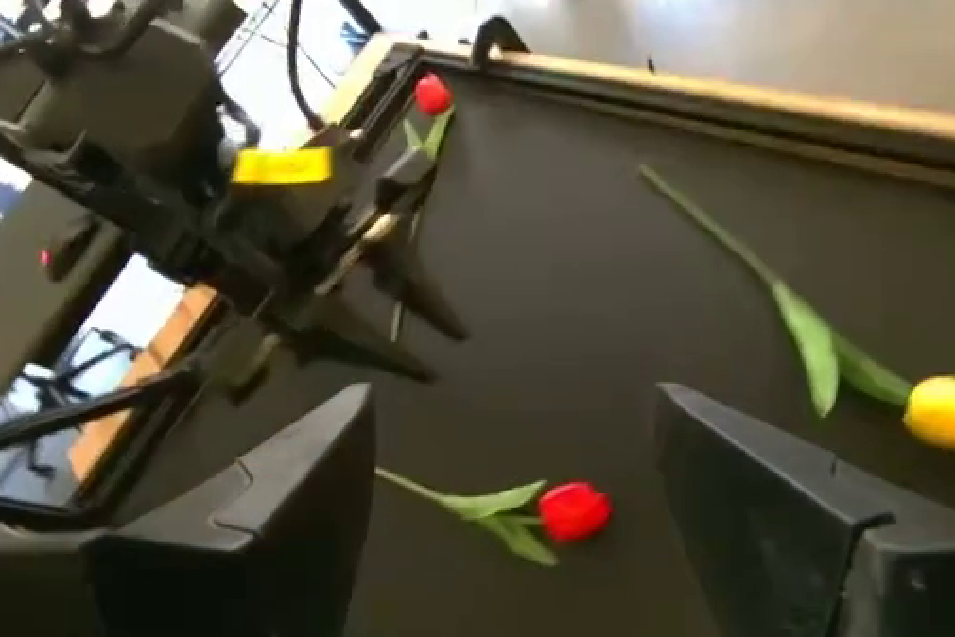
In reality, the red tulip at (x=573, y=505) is 4.8 centimetres wide.
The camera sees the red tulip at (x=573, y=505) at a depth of 42.1 centimetres.
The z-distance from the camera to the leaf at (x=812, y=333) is 38.3 centimetres.
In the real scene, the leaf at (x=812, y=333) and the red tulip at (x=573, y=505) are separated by 19.0 centimetres, point to point.
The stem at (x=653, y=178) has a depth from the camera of 53.4 centimetres.
